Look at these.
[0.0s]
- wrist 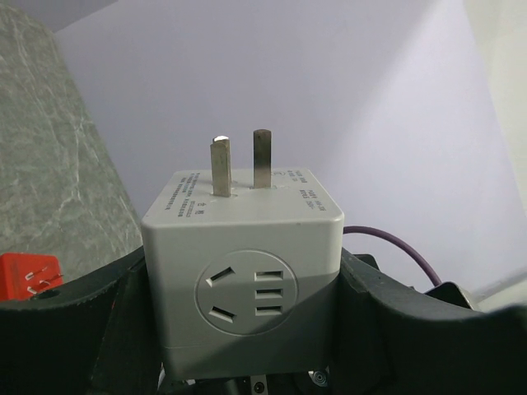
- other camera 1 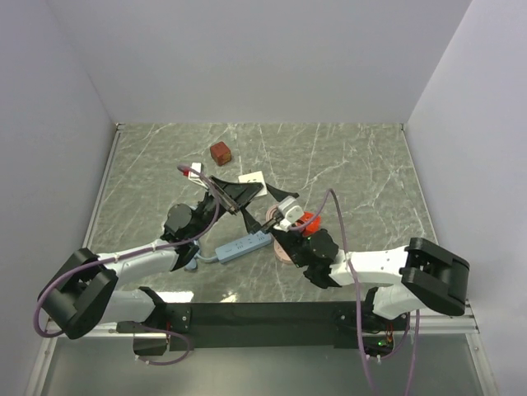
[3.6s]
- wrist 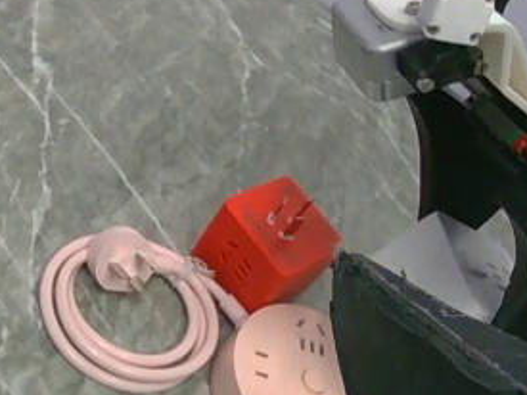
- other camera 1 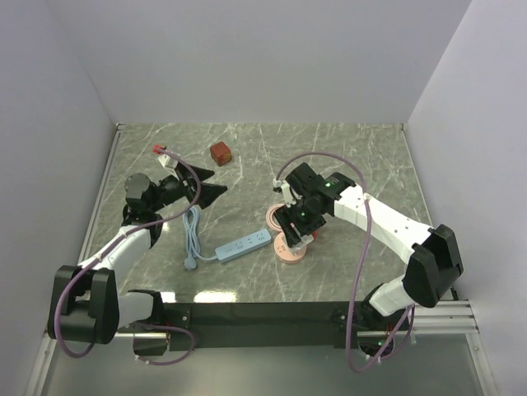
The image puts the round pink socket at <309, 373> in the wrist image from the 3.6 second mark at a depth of 42.8 cm.
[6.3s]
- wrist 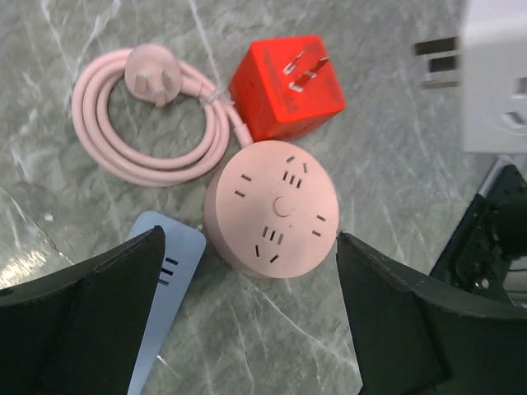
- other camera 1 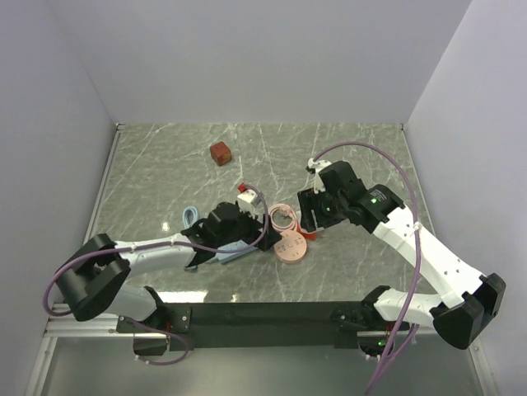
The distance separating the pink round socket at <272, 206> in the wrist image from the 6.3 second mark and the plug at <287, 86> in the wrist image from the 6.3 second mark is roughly 8.2 cm.
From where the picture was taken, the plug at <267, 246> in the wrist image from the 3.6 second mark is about 43.4 cm away.
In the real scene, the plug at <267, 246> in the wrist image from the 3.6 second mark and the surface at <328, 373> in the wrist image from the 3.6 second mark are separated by 7.9 cm, point to point.
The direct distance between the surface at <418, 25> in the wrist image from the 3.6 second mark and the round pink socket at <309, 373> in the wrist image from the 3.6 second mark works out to 23.3 cm.
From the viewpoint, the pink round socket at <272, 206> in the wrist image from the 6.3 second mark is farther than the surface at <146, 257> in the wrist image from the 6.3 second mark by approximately 9.9 cm.
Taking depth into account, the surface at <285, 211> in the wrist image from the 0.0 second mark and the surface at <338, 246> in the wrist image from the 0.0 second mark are 1.8 cm apart.
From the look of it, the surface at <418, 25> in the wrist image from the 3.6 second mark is 25.4 cm from the camera.
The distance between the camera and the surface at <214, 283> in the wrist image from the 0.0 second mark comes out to 9.2 cm.
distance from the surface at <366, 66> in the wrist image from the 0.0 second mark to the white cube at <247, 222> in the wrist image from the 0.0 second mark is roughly 73.7 cm
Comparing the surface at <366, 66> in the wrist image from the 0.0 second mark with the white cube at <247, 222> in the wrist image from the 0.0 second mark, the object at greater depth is the surface at <366, 66> in the wrist image from the 0.0 second mark.
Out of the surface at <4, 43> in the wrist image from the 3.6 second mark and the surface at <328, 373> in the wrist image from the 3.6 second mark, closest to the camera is the surface at <328, 373> in the wrist image from the 3.6 second mark.
